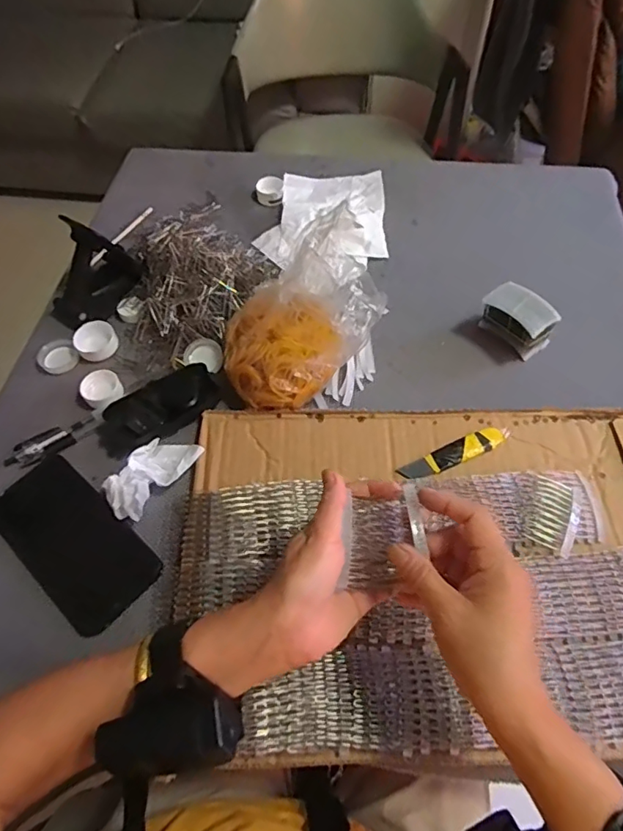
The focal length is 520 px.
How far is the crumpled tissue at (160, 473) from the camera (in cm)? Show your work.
Edge pixels: (193, 444), (119, 520)
Physical span ≈ 9.6 cm
Span in the image = √((193 − 119)² + (520 − 444)²) = 106 px
Distance from the camera = focal length × physical span ÷ span in the image = 520 × 9.6 ÷ 106 = 47.1 cm
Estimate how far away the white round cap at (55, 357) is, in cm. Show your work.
Edge pixels: (35, 358), (79, 358)
Physical span ≈ 4.8 cm
Span in the image = 79 − 35 = 44 px
Distance from the camera = focal length × physical span ÷ span in the image = 520 × 4.8 ÷ 44 = 56.7 cm
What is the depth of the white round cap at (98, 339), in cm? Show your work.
Edge pixels: (72, 342), (119, 342)
Physical span ≈ 5.2 cm
Span in the image = 119 − 72 = 47 px
Distance from the camera = focal length × physical span ÷ span in the image = 520 × 5.2 ÷ 47 = 57.5 cm
